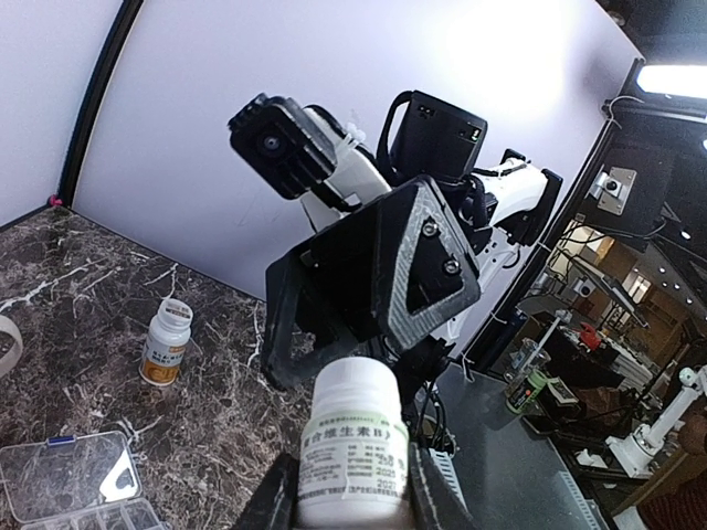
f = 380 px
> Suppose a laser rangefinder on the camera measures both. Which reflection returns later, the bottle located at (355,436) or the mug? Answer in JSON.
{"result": "the mug"}
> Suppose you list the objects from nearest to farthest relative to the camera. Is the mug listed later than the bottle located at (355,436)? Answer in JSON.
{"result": "yes"}
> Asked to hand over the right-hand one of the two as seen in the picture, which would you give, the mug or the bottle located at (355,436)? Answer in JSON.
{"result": "the bottle"}
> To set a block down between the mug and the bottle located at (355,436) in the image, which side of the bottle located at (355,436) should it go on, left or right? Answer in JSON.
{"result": "left"}
